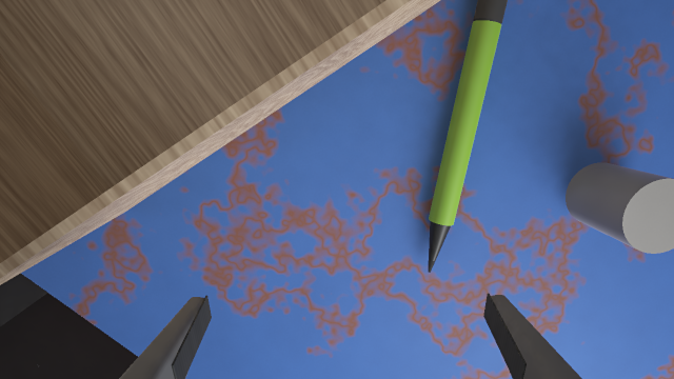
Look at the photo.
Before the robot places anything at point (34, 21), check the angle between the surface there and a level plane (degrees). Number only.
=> 0
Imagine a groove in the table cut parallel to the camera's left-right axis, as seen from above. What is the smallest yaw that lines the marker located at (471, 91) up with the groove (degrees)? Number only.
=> 81
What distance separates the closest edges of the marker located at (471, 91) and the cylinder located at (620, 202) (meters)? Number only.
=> 0.062
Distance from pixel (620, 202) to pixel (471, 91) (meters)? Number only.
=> 0.085
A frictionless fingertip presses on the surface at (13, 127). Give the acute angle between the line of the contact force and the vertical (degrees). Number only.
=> 90
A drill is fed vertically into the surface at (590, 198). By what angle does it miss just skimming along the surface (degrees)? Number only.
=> 0
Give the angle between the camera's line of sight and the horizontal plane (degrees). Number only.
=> 76
